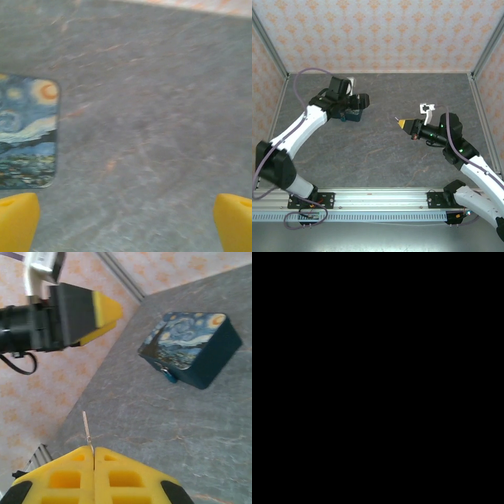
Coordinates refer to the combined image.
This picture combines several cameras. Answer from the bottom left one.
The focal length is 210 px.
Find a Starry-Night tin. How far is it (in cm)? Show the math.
Position in the image: (189, 345)
Edge pixels: (165, 376), (216, 313)
Size in pixels = √((216 - 165)² + (376 - 313)²) = 81 px
Actual size ≈ 15.5 cm
Distance = focal length · actual size / size in pixels = 210 · 15.5 / 81 = 40.2 cm
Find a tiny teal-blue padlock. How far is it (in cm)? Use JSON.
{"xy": [168, 375], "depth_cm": 46.1}
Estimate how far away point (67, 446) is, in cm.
65.4
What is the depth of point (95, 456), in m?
0.081
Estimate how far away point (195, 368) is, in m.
0.371
